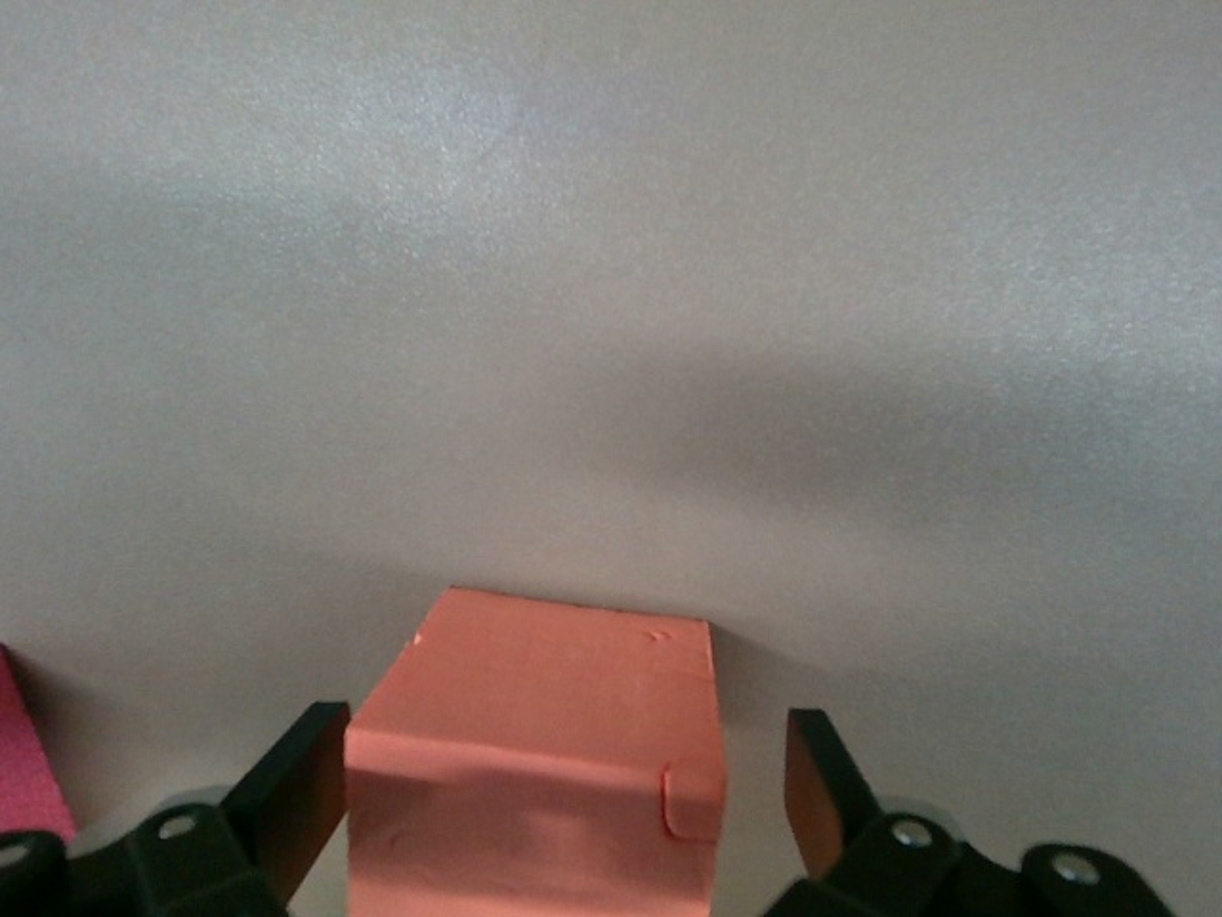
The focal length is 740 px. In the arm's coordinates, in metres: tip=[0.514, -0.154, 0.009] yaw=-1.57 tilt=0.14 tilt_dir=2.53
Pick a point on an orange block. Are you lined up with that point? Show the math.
Orange block: pixel (545, 767)
Going straight down, the gripper lands at: (570, 746)
Offset right in the picture ~ 0.003 m
Offset up in the picture ~ 0.025 m (as if seen from straight overhead; perspective puts the point's pixel below the landing spot)
Picture right, in the arm's axes = (cos(yaw), sin(yaw)) = (cos(-1.57), sin(-1.57)) = (0.001, -1.000)
Picture up, in the arm's axes = (-sin(yaw), cos(yaw)) = (1.000, 0.001)
Move = offset right * picture right + offset up * picture up = 0.003 * (0.001, -1.000) + 0.025 * (1.000, 0.001) = (0.025, -0.003) m
Goal = tip + move = (0.514, -0.154) + (0.025, -0.003) = (0.539, -0.157) m
Distance to move = sqrt(0.025**2 + (-0.003)**2) = 0.025 m
Lined up (within 0.02 m)? 0.025 >= 0.02, so no
